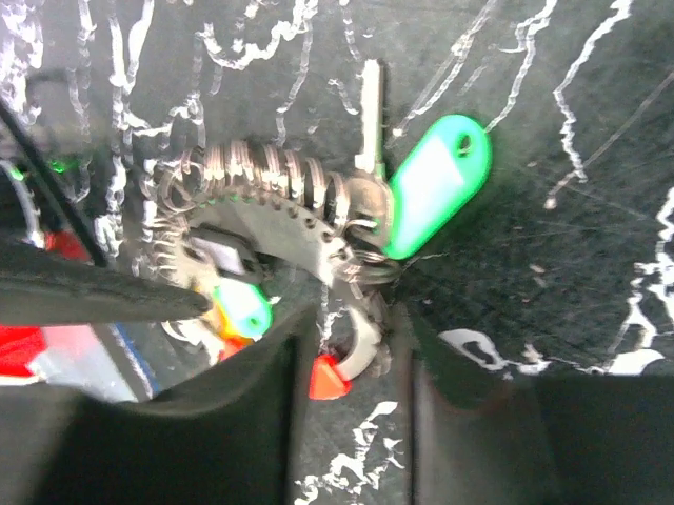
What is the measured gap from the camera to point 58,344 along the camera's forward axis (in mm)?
565

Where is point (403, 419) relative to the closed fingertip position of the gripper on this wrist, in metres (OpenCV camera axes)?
(0.019, 0.043, 0.018)

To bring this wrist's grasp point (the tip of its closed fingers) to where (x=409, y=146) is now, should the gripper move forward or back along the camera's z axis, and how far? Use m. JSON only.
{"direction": "back", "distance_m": 0.020}

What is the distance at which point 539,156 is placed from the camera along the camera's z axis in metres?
0.104

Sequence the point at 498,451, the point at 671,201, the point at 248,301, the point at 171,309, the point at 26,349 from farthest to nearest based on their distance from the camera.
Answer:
the point at 26,349 → the point at 248,301 → the point at 171,309 → the point at 671,201 → the point at 498,451

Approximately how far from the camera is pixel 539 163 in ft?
0.343

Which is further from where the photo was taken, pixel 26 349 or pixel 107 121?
pixel 26 349

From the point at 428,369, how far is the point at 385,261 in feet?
0.177

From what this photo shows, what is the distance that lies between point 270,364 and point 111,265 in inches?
10.88

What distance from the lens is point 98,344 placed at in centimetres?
43.3

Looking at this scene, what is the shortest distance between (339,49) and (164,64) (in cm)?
10.4

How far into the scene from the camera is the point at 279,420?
0.364ft

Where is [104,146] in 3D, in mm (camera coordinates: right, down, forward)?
(-133, -61, 276)

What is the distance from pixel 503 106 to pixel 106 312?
0.429 feet

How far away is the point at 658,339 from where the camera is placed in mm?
98

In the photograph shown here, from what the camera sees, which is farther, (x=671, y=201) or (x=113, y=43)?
(x=113, y=43)

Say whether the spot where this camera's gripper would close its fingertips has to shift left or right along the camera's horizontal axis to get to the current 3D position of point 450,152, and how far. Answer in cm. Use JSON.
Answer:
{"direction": "right", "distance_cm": 2.3}

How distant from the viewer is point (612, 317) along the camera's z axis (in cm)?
10.3

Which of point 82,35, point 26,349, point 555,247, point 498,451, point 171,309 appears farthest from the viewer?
point 26,349

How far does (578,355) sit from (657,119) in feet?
0.196

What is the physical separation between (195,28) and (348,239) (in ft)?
0.348

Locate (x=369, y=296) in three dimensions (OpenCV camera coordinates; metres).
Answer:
(0.011, 0.014, 0.150)

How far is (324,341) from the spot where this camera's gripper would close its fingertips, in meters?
0.043

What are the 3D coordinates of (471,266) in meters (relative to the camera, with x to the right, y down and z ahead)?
(0.038, 0.004, 0.127)

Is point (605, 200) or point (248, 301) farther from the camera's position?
point (248, 301)

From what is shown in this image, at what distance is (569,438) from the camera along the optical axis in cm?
3.6

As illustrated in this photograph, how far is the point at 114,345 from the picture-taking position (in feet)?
1.304
